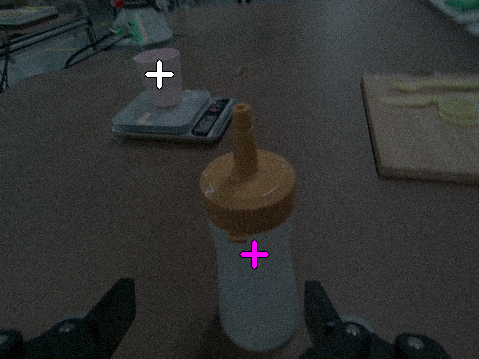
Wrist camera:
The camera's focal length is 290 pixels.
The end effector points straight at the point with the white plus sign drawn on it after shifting 12 cm left and 20 cm up.
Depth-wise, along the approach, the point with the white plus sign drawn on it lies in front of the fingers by 33 cm.
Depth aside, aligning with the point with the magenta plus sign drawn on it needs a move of 2 cm right and 2 cm up.
